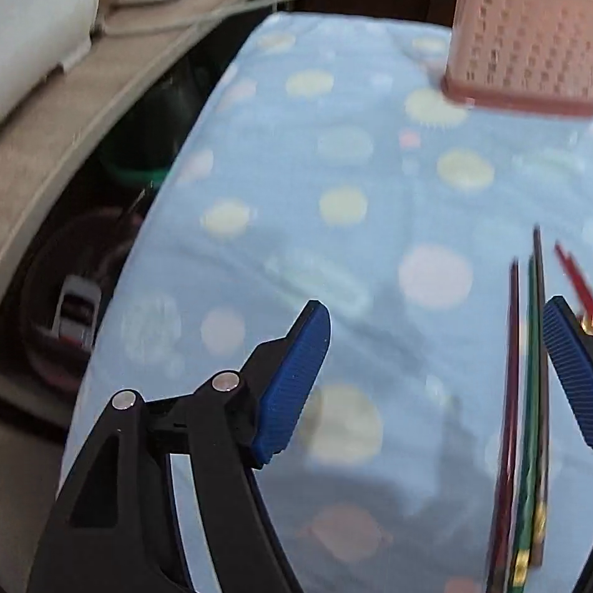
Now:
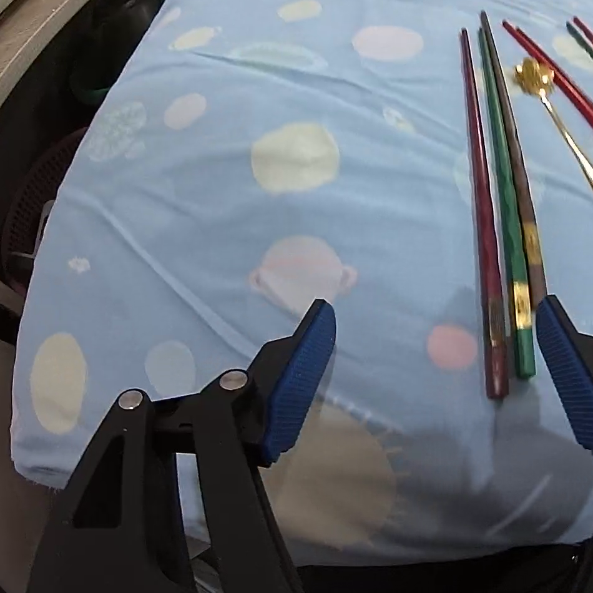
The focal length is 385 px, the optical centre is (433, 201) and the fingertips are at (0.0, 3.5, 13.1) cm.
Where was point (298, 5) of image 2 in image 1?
[341, 196]
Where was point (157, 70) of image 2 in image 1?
[190, 257]
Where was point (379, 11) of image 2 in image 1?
[429, 220]
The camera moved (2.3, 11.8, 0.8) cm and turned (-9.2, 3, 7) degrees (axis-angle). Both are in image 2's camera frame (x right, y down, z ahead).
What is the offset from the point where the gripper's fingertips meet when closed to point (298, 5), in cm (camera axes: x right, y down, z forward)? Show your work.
In image 1: (341, 196)
Lens distortion: too large to triangulate
Depth by eye ≈ 27.0 cm
Right of the camera ≈ -11.0 cm
Down from the camera ≈ -15.9 cm
From the fingertips = (right, down, depth) − fingertips = (-11.0, -15.9, 27.0) − (0.0, 3.5, 13.1) = (-11.0, -19.4, 13.9) cm
Between the fingers? no
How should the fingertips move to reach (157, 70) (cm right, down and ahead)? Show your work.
In image 1: (190, 257)
Lens distortion: too large to triangulate
Depth by eye ≈ 21.5 cm
Right of the camera ≈ -20.1 cm
Down from the camera ≈ -9.5 cm
From the fingertips = (right, down, depth) − fingertips = (-20.1, -9.5, 21.5) − (0.0, 3.5, 13.1) = (-20.1, -13.0, 8.4) cm
Between the fingers? no
